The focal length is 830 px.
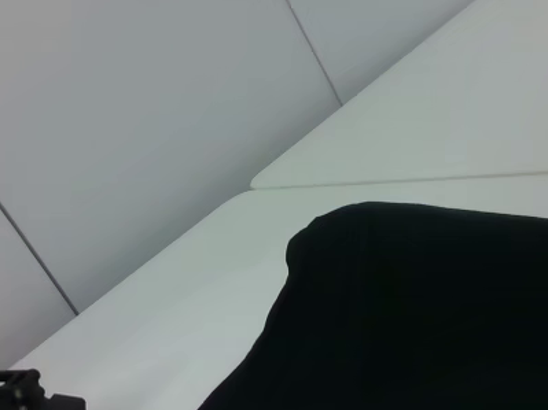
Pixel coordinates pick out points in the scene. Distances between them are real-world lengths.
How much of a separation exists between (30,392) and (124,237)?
41.8 centimetres

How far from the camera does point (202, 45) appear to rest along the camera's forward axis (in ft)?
2.94

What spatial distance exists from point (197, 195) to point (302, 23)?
0.23 metres

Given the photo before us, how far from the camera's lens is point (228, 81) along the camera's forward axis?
0.92 meters

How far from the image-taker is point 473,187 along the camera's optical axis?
23.22 inches

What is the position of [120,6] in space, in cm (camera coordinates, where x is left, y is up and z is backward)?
(15.7, 20.3, -84.8)

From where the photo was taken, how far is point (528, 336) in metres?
0.40

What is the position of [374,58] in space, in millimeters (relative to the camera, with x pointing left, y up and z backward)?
(-121, 178, -1011)

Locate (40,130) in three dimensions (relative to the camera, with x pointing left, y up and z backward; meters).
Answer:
(0.230, 0.073, -0.818)

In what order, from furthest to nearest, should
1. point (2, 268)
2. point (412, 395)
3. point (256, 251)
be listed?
point (2, 268) → point (256, 251) → point (412, 395)

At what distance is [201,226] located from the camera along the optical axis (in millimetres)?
844

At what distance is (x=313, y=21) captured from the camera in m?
0.96

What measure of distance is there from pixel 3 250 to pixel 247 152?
28.6cm

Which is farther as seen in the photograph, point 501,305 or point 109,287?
point 109,287

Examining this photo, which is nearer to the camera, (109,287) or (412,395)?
(412,395)

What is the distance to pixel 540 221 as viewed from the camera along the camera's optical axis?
47.9 centimetres

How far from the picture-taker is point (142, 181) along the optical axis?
0.87m

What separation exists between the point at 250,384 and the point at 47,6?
1.609 ft

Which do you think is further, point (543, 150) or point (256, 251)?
point (256, 251)

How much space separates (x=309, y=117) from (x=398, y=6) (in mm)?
185

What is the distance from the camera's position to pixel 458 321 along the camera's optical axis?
17.52 inches

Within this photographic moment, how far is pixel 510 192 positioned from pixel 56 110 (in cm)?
46.9

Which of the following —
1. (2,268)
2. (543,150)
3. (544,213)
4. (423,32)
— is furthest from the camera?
(423,32)
